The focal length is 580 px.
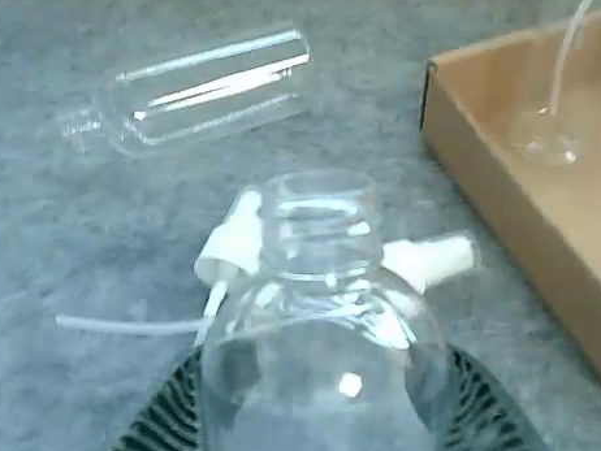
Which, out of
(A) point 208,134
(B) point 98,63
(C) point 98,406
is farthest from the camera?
(B) point 98,63

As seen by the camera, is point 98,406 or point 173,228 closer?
point 98,406

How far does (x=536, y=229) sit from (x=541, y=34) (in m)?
0.10

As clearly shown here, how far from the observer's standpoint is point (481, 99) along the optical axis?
0.26 m

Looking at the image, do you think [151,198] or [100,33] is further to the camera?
[100,33]

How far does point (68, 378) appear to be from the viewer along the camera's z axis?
8.37 inches

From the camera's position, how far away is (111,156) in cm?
27.9

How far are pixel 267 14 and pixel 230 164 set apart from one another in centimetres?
11.8

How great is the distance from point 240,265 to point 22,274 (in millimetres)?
91

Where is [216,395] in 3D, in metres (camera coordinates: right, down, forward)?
(-0.015, 0.030, 0.104)

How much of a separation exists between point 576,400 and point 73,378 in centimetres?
17.3

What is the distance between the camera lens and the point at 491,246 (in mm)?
233

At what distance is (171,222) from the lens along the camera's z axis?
0.831 feet

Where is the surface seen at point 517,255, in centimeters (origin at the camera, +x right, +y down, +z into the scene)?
(8.2, 1.1, 21.8)

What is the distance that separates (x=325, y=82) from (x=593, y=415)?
0.20 m

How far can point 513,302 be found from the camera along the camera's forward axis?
0.22 meters

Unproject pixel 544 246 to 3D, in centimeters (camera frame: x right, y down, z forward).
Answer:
(8.4, 0.7, 19.7)

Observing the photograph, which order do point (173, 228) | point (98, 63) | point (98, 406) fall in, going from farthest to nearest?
point (98, 63) > point (173, 228) > point (98, 406)

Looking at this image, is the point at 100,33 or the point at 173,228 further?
the point at 100,33

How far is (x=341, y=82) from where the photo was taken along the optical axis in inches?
11.93

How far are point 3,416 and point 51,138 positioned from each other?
13.5 centimetres

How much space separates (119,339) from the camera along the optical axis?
221 mm

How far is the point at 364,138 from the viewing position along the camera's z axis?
0.908 ft
